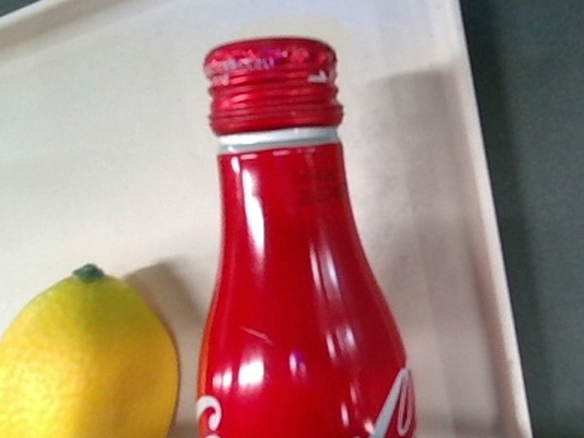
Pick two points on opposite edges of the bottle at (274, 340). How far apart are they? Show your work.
True span ≈ 4.1 cm
Edges: (202, 344), (398, 335)
Apparent span = √((398 - 202)² + (344 - 335)²) = 196 px
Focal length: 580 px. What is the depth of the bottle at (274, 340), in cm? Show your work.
Distance from the camera = focal length · true span / apparent span = 580 · 4.1 / 196 = 12.1 cm
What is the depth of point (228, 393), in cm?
11.6
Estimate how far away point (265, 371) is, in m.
0.112
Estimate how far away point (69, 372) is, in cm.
16.1
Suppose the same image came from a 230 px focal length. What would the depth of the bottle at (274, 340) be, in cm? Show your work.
Distance from the camera = focal length · true span / apparent span = 230 · 4.1 / 196 = 4.8 cm
